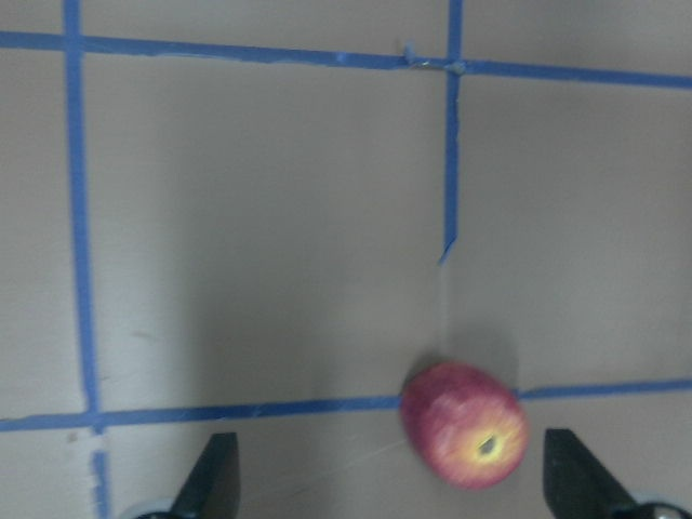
Query: What's the fingertip-to-target distance if the target is the maroon apple?
Result: My estimate: 159 mm.
